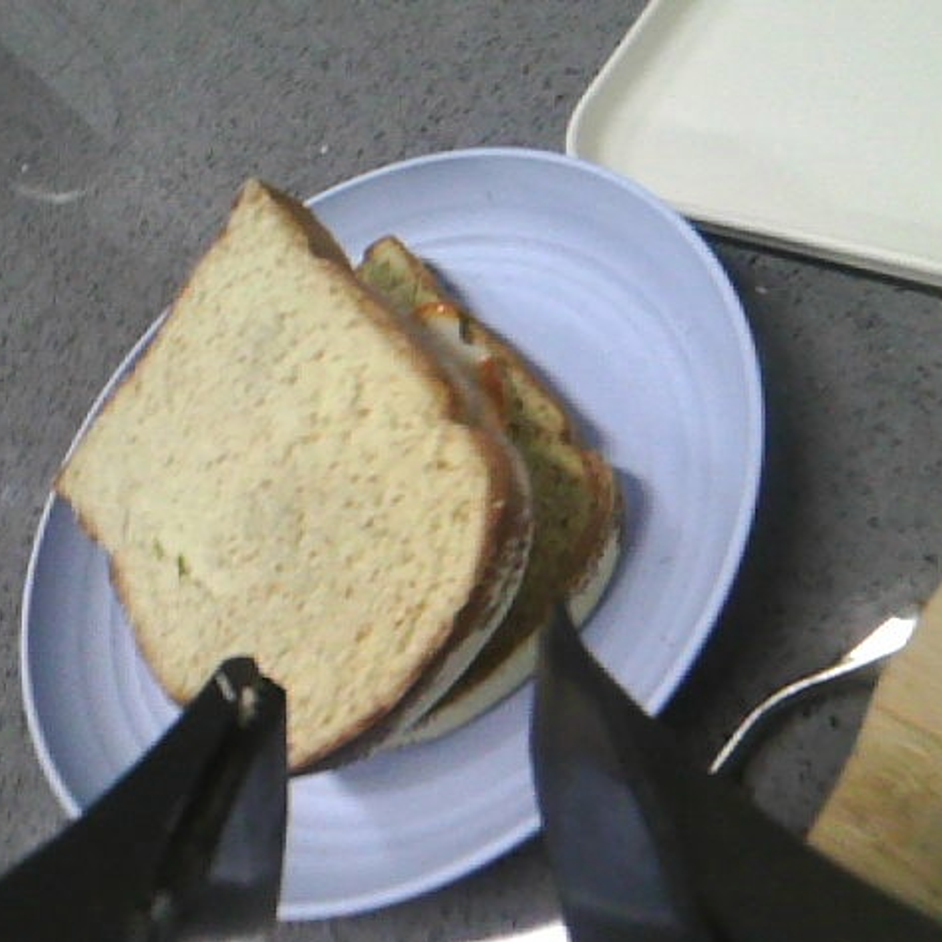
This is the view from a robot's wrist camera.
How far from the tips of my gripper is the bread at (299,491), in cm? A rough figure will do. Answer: 12cm
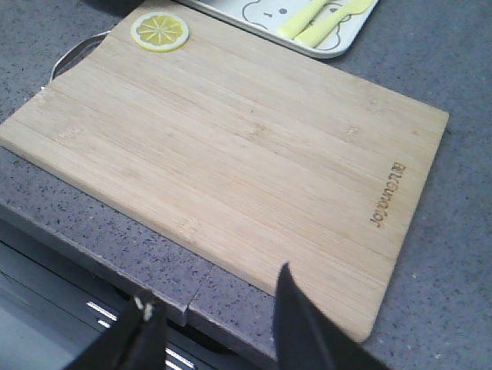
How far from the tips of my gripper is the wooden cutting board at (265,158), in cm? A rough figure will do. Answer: 26cm
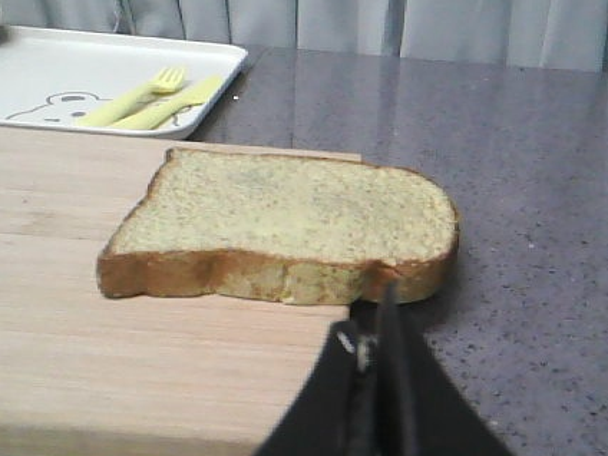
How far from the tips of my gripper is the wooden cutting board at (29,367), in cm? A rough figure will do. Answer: 16cm
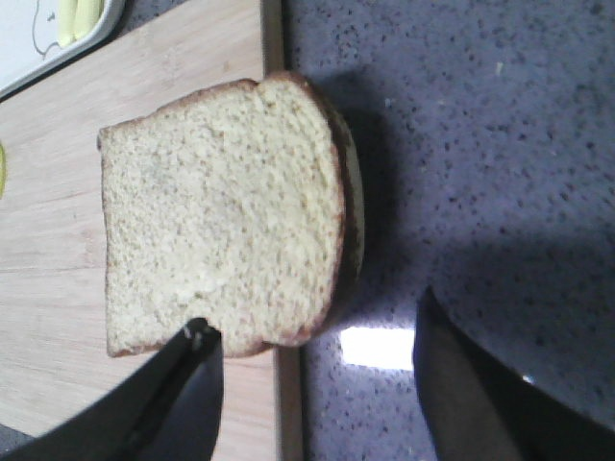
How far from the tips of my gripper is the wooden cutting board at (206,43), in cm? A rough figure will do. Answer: 18cm
